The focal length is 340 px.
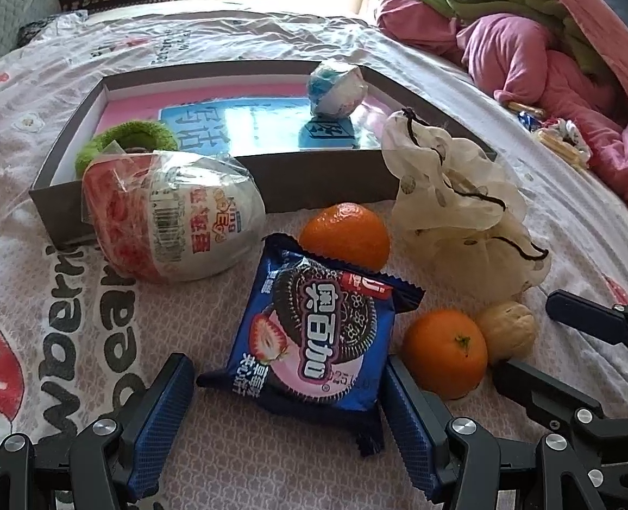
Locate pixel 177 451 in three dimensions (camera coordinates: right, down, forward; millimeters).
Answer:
(-45, 65, 91)

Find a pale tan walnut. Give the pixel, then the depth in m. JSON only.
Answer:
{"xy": [508, 331], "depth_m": 0.127}

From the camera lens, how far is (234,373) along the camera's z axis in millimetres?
102

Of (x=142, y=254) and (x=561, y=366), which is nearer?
(x=142, y=254)

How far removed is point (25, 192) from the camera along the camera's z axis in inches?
6.48

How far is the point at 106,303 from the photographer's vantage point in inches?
4.70

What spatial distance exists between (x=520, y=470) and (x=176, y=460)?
0.103m

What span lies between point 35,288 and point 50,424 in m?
0.066

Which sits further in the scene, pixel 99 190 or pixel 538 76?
pixel 538 76

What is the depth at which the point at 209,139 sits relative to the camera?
230 millimetres

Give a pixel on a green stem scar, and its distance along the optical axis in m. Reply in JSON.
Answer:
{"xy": [463, 342], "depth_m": 0.118}

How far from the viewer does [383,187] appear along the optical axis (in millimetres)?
200

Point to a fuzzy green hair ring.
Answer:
(128, 141)

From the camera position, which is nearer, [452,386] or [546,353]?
[452,386]

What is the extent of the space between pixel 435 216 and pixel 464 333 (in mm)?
50

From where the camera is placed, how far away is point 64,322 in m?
0.108

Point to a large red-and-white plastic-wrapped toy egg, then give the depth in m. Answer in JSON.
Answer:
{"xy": [174, 217], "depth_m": 0.109}

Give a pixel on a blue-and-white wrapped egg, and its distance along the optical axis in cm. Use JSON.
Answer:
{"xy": [337, 87], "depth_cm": 24.5}

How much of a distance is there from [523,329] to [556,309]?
0.192 ft

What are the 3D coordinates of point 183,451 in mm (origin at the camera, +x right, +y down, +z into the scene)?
(-43, 65, 92)

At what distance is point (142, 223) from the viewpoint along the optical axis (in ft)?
0.350

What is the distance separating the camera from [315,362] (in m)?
0.106
